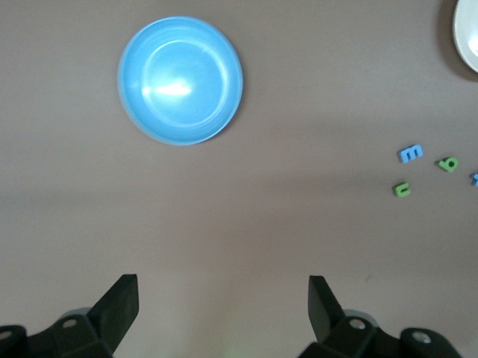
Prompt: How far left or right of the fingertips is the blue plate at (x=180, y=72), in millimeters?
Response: left: 93 mm

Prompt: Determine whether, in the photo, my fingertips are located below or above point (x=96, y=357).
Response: above

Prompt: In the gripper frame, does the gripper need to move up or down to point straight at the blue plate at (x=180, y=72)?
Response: up

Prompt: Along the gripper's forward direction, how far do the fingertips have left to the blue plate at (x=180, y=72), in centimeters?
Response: 34.1 cm

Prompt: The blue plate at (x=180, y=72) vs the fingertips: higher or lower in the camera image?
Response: higher

